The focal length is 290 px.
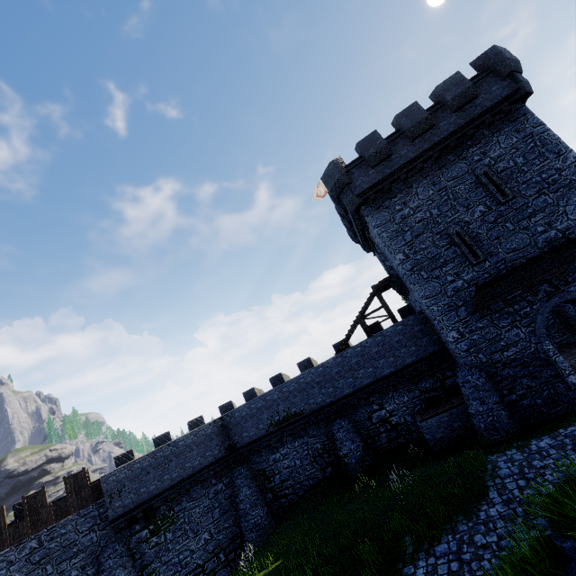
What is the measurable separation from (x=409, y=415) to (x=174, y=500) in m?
16.5

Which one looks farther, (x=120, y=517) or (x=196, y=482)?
(x=196, y=482)

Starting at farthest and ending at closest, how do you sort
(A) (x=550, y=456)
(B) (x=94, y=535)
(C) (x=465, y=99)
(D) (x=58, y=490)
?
(D) (x=58, y=490), (B) (x=94, y=535), (C) (x=465, y=99), (A) (x=550, y=456)

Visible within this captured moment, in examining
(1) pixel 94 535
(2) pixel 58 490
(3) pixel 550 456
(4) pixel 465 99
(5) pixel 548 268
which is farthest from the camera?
(2) pixel 58 490

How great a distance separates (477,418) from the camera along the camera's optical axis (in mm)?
13703

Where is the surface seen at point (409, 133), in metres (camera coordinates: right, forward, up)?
(6.93, 16.36, 8.77)

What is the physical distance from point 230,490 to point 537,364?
20.5 m

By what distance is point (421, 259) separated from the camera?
1595 cm

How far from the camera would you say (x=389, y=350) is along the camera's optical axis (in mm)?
18688

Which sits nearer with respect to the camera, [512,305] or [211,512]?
[512,305]

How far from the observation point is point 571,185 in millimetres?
14062

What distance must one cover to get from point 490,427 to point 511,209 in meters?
10.8

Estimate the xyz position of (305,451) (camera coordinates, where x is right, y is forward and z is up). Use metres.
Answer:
(1.22, 20.05, -11.37)

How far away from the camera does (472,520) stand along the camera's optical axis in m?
8.95

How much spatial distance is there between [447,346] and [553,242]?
23.5 feet

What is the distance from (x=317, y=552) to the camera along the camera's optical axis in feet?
37.4

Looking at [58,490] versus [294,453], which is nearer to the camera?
[294,453]

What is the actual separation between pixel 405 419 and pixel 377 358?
4.07 meters

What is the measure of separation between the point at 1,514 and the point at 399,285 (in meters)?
27.1

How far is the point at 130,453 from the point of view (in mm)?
22766

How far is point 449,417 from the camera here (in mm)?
15383

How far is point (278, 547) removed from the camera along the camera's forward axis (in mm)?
14406

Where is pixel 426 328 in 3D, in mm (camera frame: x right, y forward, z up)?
(8694, 18125, -2577)
